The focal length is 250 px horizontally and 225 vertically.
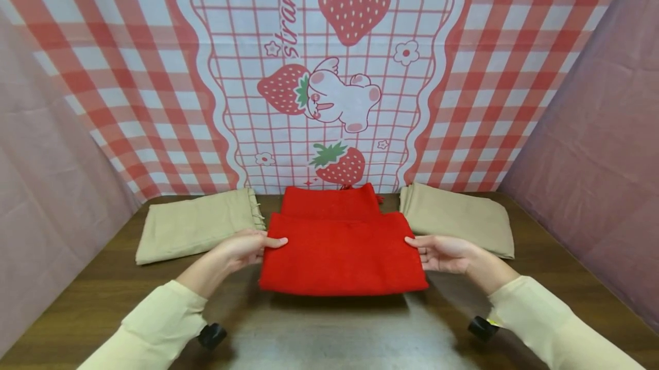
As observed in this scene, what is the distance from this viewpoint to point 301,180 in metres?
0.667

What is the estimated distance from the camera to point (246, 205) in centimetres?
61.6

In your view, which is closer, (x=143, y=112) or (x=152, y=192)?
(x=143, y=112)

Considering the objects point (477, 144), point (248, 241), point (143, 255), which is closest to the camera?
point (248, 241)

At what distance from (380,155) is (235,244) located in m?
0.419

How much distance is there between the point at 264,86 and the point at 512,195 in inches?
28.21

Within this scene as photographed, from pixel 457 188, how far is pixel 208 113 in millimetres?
668

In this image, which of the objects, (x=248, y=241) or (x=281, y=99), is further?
(x=281, y=99)

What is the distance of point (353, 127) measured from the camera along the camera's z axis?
57.7 centimetres

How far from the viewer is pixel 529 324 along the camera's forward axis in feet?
0.993

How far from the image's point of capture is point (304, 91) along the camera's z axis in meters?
0.505

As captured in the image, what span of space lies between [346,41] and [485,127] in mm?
391

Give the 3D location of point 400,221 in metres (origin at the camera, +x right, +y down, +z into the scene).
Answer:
(0.145, 0.077, 0.474)

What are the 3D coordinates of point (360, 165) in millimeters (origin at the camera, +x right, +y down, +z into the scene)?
(97, -55, 651)

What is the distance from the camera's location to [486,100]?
0.545m

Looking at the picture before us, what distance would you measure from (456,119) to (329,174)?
328mm

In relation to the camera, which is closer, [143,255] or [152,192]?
[143,255]

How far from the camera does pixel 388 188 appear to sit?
702 mm

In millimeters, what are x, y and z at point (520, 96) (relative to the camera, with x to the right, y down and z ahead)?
(430, -214, 546)

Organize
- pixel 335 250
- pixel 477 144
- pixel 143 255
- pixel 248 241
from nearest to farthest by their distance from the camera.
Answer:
1. pixel 248 241
2. pixel 335 250
3. pixel 143 255
4. pixel 477 144

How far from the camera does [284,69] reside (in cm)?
47.3

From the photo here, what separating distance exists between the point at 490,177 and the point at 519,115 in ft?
0.633

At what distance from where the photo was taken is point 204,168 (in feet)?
2.054
